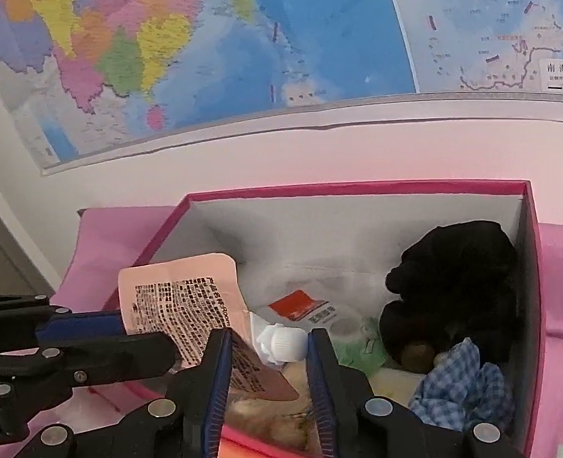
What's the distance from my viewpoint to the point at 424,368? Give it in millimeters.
203 millimeters from the camera.
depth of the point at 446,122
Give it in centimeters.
About 22.2 centimeters.
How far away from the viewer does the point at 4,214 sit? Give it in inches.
The camera is 44.3 inches from the point at 4,214.
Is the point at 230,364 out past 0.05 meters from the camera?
yes
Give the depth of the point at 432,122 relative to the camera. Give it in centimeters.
Depth: 22.9 centimeters.
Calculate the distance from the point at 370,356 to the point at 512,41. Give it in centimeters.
Roughly 21.8 centimeters in a straight line.
